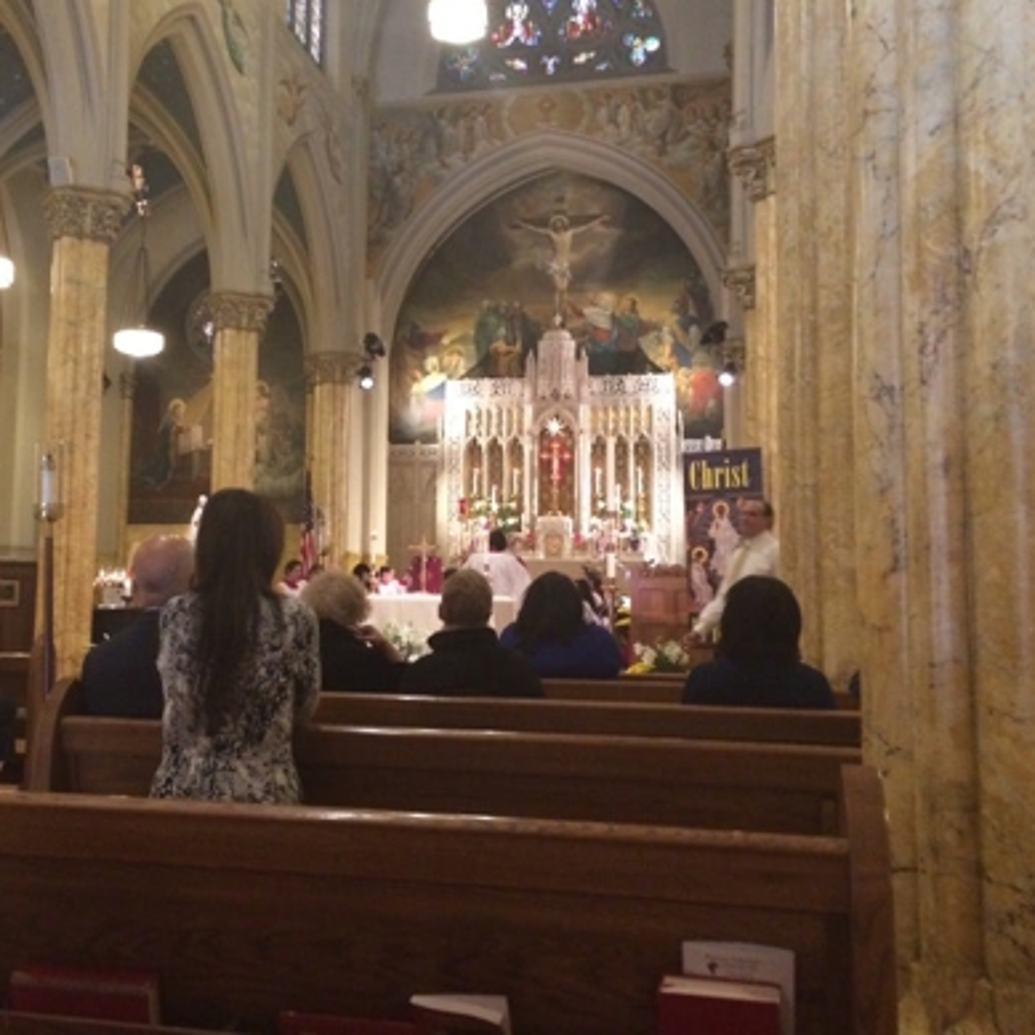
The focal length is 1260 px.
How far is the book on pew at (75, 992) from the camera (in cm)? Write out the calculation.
Opposite edges: (8, 987), (159, 1001)
Real size: about 24.5 cm
Size in the image = sqrt((159 - 8)^2 + (1001 - 987)^2) = 152 px
Depth = focal length * real size / size in the image = 1260 * 24.5 / 152 = 203.1 cm
